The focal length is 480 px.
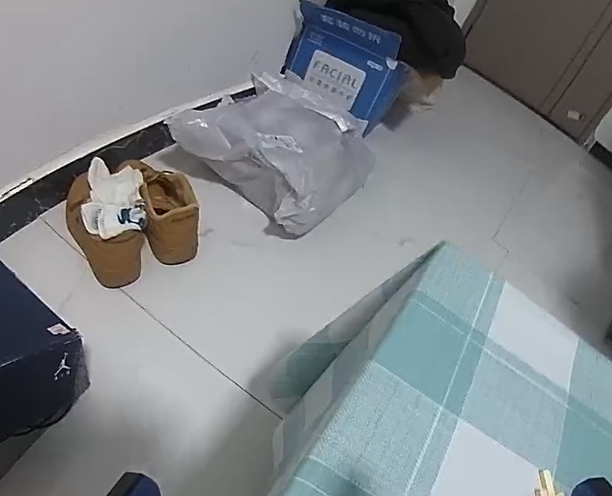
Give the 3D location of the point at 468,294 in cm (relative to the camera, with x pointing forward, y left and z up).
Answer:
(32.8, -11.5, -3.1)

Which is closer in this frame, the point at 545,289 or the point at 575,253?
the point at 545,289

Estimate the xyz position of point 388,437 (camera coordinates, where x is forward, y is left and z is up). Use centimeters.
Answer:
(22.9, -4.1, -9.6)

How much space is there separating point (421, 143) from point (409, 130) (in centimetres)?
6.6

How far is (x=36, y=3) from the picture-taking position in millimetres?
570

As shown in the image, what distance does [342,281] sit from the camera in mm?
926

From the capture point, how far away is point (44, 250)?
30.32 inches

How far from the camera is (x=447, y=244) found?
362mm

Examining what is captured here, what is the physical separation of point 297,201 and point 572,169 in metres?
1.545

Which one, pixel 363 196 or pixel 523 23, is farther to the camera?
pixel 523 23

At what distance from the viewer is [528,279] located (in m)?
1.144

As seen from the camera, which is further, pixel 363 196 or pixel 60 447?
pixel 363 196

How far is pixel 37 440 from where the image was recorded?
0.545m

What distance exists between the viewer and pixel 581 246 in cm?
139.1

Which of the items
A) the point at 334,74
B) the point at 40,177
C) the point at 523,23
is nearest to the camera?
the point at 40,177

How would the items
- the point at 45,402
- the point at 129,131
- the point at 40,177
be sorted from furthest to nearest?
the point at 129,131
the point at 40,177
the point at 45,402

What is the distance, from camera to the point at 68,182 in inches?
33.34

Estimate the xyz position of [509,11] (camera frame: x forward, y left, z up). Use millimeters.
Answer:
(2124, -975, 1272)

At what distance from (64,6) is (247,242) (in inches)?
21.78

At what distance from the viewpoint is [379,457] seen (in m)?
0.220

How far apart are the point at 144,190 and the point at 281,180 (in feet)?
0.803

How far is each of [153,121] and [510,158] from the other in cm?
126.6

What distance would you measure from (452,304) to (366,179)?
846 mm
